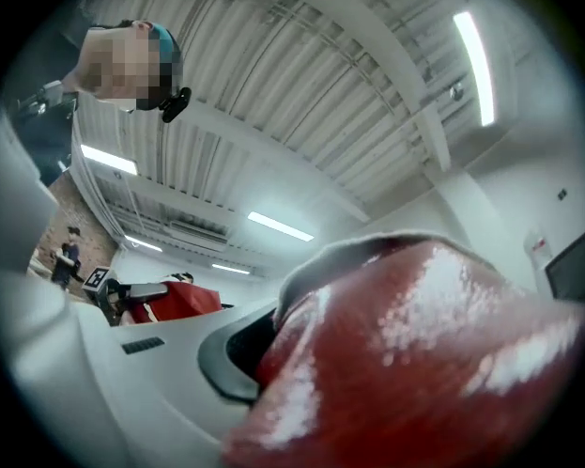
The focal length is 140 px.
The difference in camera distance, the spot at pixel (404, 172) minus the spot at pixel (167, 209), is -0.64 m.
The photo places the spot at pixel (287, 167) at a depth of 1.65 m.
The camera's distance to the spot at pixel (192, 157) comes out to 1.66 m.
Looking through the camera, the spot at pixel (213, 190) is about 2.24 m away.
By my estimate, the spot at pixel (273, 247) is 4.24 m from the camera.
